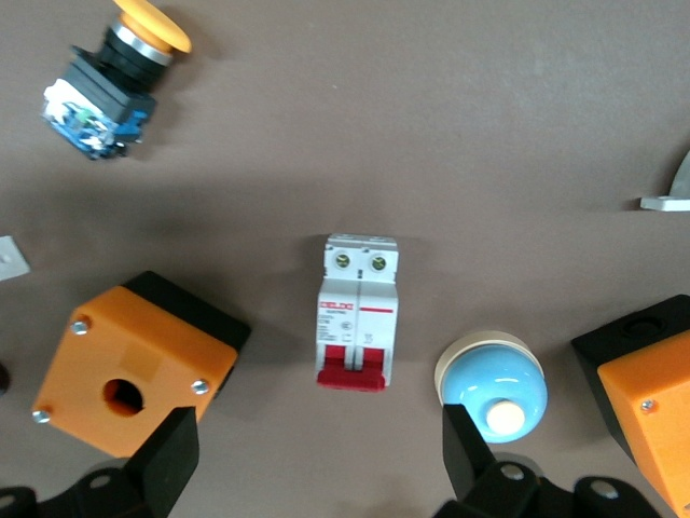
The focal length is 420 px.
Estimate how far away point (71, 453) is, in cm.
29.8
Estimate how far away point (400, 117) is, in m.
0.224
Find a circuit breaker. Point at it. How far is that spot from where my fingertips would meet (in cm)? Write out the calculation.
Where the fingertips would meet: pixel (320, 412), depth ~ 16.4 cm
Circuit breaker: pixel (358, 311), depth ~ 18.6 cm
Forward = object depth - fingertip depth = 18.6 - 16.4 = 2.2 cm
Right of the fingertips ~ 1.6 cm
Down from the fingertips ~ -3.7 cm
Distance = sqrt(forward**2 + right**2 + down**2) = sqrt(2.2**2 + 1.6**2 + (-3.7)**2) = 4.6 cm
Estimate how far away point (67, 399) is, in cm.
20.8
